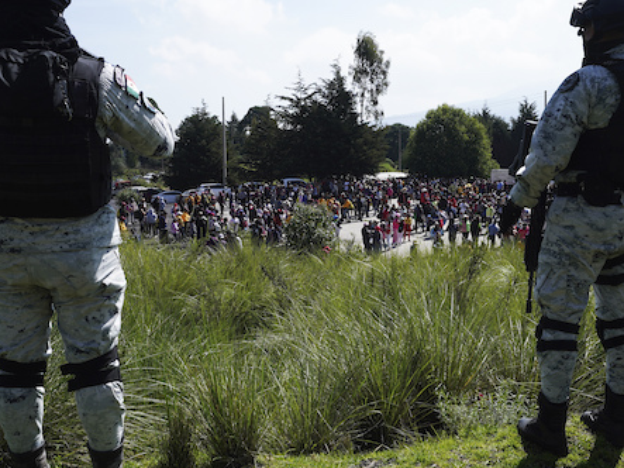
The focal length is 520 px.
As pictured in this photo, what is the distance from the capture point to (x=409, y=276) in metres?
4.60

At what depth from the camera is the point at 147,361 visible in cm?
315

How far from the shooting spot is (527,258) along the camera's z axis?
2396 millimetres

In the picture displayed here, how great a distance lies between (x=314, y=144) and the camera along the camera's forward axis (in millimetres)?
40890

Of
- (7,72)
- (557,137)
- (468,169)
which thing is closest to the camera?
(7,72)

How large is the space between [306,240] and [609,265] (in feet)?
30.9

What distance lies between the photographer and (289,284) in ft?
18.2

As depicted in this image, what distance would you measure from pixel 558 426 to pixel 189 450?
1.45 m

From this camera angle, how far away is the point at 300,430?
7.56ft

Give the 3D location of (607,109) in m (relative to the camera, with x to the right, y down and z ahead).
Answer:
(1.16, -0.49, 2.06)

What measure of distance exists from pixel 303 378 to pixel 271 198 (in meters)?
28.9

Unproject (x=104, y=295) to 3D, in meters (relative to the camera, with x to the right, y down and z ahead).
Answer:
(-0.73, 0.21, 1.83)

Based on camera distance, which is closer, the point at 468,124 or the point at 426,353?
the point at 426,353

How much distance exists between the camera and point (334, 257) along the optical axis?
7469mm

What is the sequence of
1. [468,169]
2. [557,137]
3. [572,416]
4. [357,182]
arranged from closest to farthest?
[557,137], [572,416], [357,182], [468,169]

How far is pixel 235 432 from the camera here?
205 centimetres

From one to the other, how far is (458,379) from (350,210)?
25.3 metres

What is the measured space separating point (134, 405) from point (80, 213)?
1.37m

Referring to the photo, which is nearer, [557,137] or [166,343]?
[557,137]

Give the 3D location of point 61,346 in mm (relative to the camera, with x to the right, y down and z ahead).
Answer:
(-1362, 608, 2841)

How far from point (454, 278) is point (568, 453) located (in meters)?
2.22

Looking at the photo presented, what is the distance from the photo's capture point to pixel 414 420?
8.52ft
